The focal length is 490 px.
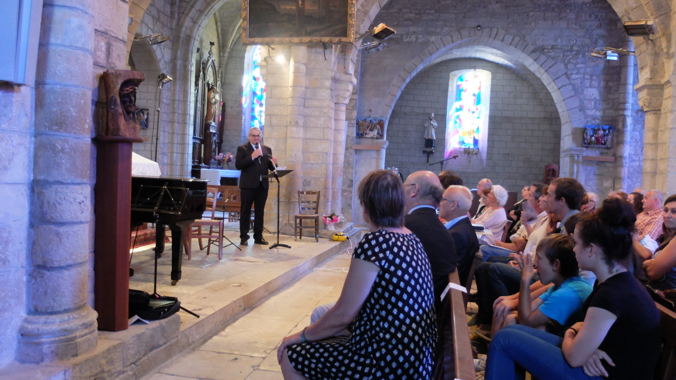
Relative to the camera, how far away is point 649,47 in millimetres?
7258

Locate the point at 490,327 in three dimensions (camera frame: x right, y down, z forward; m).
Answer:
(1.07, 0.97, 3.43)

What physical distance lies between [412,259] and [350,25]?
6076 millimetres

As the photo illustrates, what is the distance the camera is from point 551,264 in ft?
7.52

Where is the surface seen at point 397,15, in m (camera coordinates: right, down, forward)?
(1.57, -4.61, 12.95)

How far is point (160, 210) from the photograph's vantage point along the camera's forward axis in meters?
3.45

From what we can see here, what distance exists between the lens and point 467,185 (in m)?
15.3

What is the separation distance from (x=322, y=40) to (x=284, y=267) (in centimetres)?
368

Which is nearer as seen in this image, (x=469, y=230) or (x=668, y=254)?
(x=668, y=254)

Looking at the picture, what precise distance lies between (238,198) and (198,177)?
168 inches

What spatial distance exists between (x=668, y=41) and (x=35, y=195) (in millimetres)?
8012

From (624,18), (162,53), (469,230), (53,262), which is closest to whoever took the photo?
(53,262)

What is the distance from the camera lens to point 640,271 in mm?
2604

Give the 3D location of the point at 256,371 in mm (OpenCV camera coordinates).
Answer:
(-456, 1019, 2740)

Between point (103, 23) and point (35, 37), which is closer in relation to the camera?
point (35, 37)

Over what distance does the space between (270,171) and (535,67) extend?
9593mm

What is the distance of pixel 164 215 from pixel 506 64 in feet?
46.3

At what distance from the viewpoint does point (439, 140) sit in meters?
15.5

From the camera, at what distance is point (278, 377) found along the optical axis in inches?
106

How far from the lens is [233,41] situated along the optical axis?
1422 cm

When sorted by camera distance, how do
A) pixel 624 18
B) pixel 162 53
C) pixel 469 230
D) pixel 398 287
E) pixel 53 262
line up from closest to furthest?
pixel 398 287, pixel 53 262, pixel 469 230, pixel 624 18, pixel 162 53

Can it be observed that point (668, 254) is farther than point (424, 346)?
Yes

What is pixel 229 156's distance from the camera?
13188 mm
